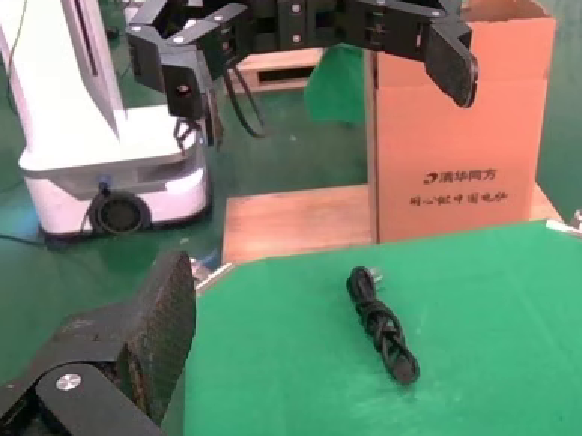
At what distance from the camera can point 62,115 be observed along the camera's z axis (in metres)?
1.981

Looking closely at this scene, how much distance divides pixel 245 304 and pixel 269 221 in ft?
3.484

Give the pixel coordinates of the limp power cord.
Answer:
[381, 328]

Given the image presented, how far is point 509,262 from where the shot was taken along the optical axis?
36.22 inches

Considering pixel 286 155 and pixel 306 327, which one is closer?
pixel 306 327

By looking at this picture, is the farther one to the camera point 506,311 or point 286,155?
point 286,155

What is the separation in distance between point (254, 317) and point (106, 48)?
1420 mm

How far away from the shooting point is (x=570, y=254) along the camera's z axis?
0.917 metres

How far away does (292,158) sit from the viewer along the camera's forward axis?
2.328 metres

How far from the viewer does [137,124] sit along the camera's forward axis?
2151 millimetres

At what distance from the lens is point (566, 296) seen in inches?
33.16

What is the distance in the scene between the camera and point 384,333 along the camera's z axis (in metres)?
0.782

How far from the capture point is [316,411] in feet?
2.375

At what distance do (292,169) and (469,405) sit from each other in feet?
5.261

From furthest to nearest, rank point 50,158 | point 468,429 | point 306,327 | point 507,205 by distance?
point 50,158 → point 507,205 → point 306,327 → point 468,429

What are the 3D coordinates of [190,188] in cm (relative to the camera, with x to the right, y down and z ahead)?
(-29.5, -8.6, 202.2)

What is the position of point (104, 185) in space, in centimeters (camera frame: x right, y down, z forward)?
(-53.9, -9.3, 200.2)

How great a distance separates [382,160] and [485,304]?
59.3cm
